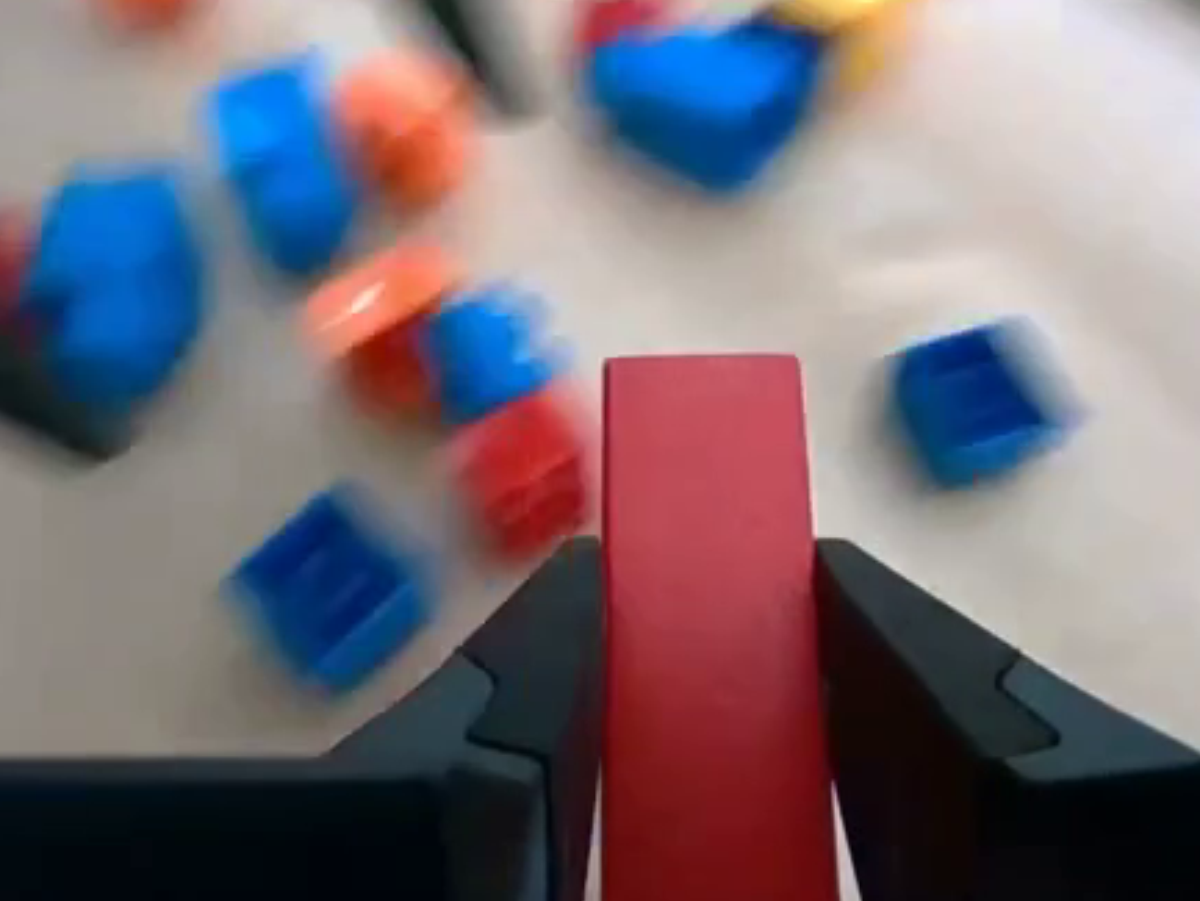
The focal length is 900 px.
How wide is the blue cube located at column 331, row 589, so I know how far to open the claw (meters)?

0.031 metres

